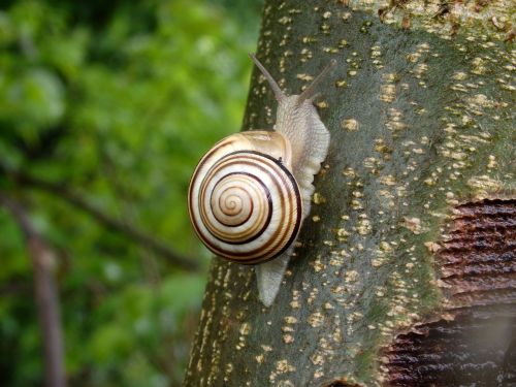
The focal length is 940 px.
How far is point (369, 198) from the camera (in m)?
0.134
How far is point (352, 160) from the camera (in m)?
0.136
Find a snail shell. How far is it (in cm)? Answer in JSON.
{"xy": [247, 197], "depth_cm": 15.4}
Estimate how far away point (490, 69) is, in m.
0.134
